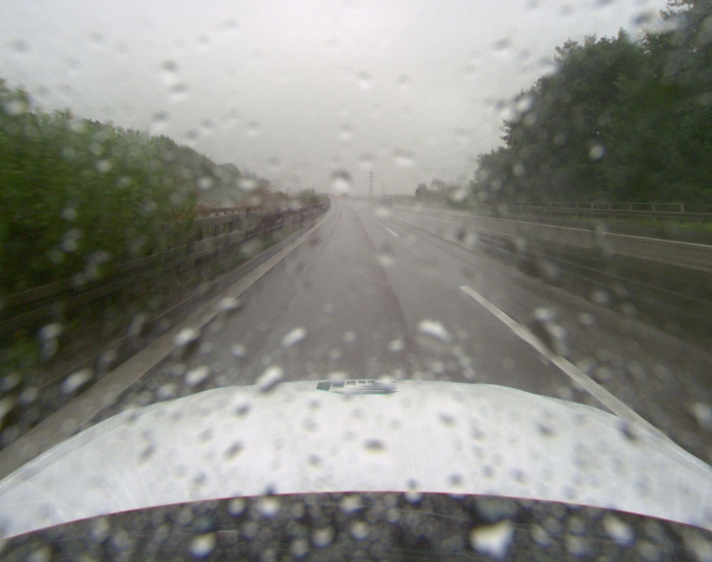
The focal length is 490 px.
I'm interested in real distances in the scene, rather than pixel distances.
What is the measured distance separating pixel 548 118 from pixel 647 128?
47.5ft

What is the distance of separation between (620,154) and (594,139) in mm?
12427

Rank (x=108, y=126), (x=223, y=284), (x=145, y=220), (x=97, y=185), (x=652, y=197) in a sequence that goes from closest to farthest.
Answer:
(x=97, y=185) → (x=108, y=126) → (x=145, y=220) → (x=223, y=284) → (x=652, y=197)

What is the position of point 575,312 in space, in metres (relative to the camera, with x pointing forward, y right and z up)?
(6.58, 2.85, -0.35)

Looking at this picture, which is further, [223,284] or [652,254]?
[652,254]

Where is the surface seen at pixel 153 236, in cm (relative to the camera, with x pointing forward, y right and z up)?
(628, -262, 60)

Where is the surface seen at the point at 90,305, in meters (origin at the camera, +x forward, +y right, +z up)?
(5.67, -3.04, -0.24)

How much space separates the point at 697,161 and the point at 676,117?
2.86 meters

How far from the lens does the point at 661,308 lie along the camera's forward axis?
665cm

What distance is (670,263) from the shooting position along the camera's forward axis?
36.7 ft

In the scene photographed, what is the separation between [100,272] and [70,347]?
851mm

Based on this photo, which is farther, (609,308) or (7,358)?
(609,308)

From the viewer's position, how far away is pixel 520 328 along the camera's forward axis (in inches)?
234

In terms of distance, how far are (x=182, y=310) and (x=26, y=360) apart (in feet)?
9.16

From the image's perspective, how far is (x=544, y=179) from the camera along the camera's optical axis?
154 ft

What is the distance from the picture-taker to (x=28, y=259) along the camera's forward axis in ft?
14.5

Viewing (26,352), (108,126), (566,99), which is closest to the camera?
(26,352)

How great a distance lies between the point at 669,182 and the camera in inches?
1069

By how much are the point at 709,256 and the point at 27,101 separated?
14282 millimetres

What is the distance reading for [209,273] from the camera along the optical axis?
945cm

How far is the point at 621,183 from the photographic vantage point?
93.9 ft

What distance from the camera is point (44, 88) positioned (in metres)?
4.18

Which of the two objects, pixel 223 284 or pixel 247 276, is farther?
pixel 247 276
